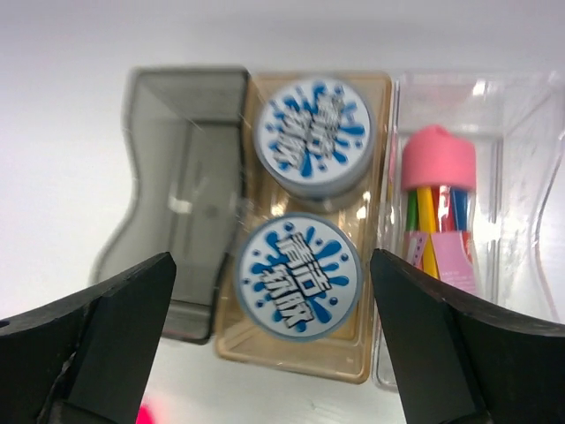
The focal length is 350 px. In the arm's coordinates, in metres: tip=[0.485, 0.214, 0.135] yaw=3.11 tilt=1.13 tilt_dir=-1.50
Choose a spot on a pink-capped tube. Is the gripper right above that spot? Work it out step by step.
Pink-capped tube: pixel (439, 159)
Going straight down, the gripper lands at: (284, 265)
Error right in the image ~ 0.083 m
Error up in the image ~ 0.059 m
Image right, in the arm's axes = (cos(yaw), sin(yaw)) = (cos(3.11), sin(3.11)) = (-1.000, 0.032)
Image up, in the arm's axes = (-sin(yaw), cos(yaw)) = (-0.032, -1.000)
Move = error right * image right + error up * image up = 0.083 * (-1.000, 0.032) + 0.059 * (-0.032, -1.000) = (-0.085, -0.056) m
Goal = tip + move = (0.485, 0.214) + (-0.085, -0.056) = (0.400, 0.158) m
Distance to move = sqrt((-0.085)**2 + (-0.056)**2) = 0.102 m
Lined up (within 0.02 m)? 0.102 >= 0.02, so no
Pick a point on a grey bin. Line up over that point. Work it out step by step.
Grey bin: pixel (190, 132)
Going straight down, the gripper lands at: (284, 265)
Error right in the image ~ -0.091 m
Error up in the image ~ 0.114 m
Image right, in the arm's axes = (cos(yaw), sin(yaw)) = (cos(3.11), sin(3.11)) = (-1.000, 0.032)
Image up, in the arm's axes = (-sin(yaw), cos(yaw)) = (-0.032, -1.000)
Move = error right * image right + error up * image up = -0.091 * (-1.000, 0.032) + 0.114 * (-0.032, -1.000) = (0.087, -0.117) m
Goal = tip + move = (0.485, 0.214) + (0.087, -0.117) = (0.572, 0.097) m
Distance to move = sqrt(0.087**2 + (-0.117)**2) = 0.146 m
Lined up to begin with (within 0.02 m)? 0.146 >= 0.02, so no
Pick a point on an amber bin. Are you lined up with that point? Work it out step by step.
Amber bin: pixel (300, 358)
Going straight down, the gripper lands at: (284, 265)
Error right in the image ~ 0.003 m
Error up in the image ~ -0.046 m
Image right, in the arm's axes = (cos(yaw), sin(yaw)) = (cos(3.11), sin(3.11)) = (-1.000, 0.032)
Image up, in the arm's axes = (-sin(yaw), cos(yaw)) = (-0.032, -1.000)
Move = error right * image right + error up * image up = 0.003 * (-1.000, 0.032) + (-0.046) * (-0.032, -1.000) = (-0.002, 0.046) m
Goal = tip + move = (0.485, 0.214) + (-0.002, 0.046) = (0.483, 0.260) m
Distance to move = sqrt((-0.002)**2 + 0.046**2) = 0.046 m
Lined up (within 0.02 m)? 0.046 >= 0.02, so no
